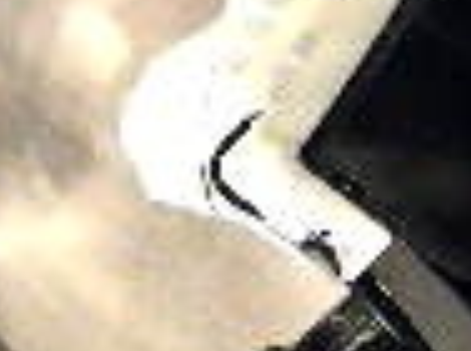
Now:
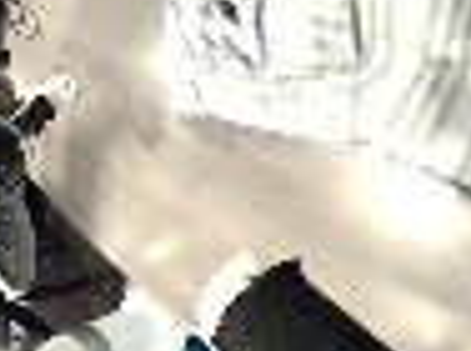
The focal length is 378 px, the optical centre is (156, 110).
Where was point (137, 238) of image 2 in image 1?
out of view
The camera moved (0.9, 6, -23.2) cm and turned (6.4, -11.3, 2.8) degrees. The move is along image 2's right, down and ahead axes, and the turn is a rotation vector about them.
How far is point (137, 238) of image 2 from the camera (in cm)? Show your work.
In image 1: out of view, so can't triangulate
Depth by eye ≈ 49.0 cm
